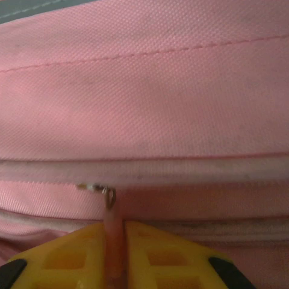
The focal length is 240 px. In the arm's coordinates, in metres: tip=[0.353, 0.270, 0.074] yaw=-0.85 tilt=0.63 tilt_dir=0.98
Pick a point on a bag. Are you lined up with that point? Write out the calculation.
Bag: at (117, 102)
Going straight down, the gripper lands at: (116, 234)
Gap right in the image ≈ 0.006 m
Gap up in the image ≈ 0.046 m
Image right, in the arm's axes = (cos(yaw), sin(yaw)) = (cos(-0.85), sin(-0.85)) = (0.660, -0.751)
Image up, in the arm's axes = (-sin(yaw), cos(yaw)) = (0.751, 0.660)
Move = gap right × image right + gap up × image up = 0.006 × (0.660, -0.751) + 0.046 × (0.751, 0.660) = (0.039, 0.026) m
New position = tip + move = (0.353, 0.270) + (0.039, 0.026) = (0.392, 0.296) m
Distance to move = √(0.039² + 0.026²) = 0.047 m
Lined up (within 0.02 m)? 0.047 ≥ 0.02, so no
